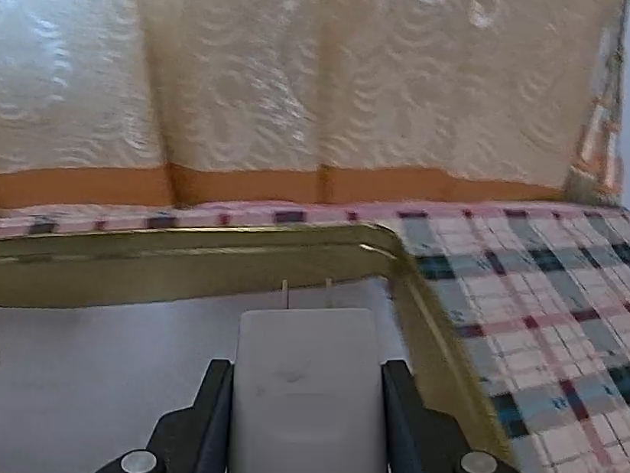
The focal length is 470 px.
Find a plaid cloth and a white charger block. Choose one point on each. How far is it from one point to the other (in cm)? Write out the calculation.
Plaid cloth: pixel (611, 361), depth: about 20.8 cm
White charger block: pixel (309, 396), depth: about 10.5 cm
Gap in the image plane: about 16.5 cm
Depth gap = 20.8 - 10.5 = 10.3 cm
Straight-line distance = sqrt(gap in the image plane^2 + depth gap^2) = sqrt(16.5^2 + 10.3^2) = 19.5 cm
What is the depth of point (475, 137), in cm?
30.5
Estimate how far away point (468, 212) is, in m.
0.321
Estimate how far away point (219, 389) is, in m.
0.104
